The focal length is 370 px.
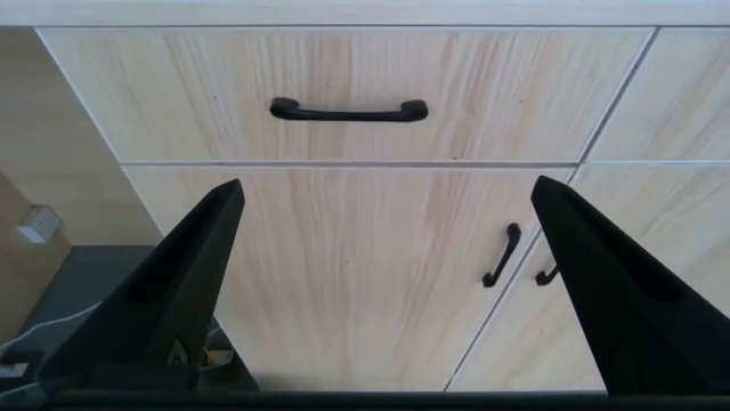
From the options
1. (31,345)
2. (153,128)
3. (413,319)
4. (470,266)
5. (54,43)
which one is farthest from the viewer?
(31,345)

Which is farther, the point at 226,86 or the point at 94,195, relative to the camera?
the point at 94,195

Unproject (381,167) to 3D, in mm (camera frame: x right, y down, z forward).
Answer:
(18, -39, 386)

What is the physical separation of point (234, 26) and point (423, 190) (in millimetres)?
242

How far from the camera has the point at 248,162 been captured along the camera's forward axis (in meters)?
0.375

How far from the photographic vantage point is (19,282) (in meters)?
1.033

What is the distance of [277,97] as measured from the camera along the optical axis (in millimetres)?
314

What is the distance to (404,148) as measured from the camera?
37.6 cm

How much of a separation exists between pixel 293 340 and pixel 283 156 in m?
0.422

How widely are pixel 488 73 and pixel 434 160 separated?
10.5 centimetres

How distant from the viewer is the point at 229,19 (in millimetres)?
260

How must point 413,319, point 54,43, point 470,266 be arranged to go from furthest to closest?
point 413,319, point 470,266, point 54,43

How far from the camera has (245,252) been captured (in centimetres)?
47.9

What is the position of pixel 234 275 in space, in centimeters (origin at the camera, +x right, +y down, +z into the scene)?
(-17.7, 9.6, 51.2)

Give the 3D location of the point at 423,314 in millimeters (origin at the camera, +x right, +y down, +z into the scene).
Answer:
(98, 178, 610)

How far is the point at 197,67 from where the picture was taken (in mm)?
290

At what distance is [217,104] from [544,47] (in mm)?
274

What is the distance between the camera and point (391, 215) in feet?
1.434

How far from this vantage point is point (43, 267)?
108.2cm

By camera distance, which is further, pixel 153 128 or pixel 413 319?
pixel 413 319

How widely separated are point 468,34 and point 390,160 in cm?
14.3

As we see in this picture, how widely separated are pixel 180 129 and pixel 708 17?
0.439 meters

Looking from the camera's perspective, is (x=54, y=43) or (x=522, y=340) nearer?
(x=54, y=43)
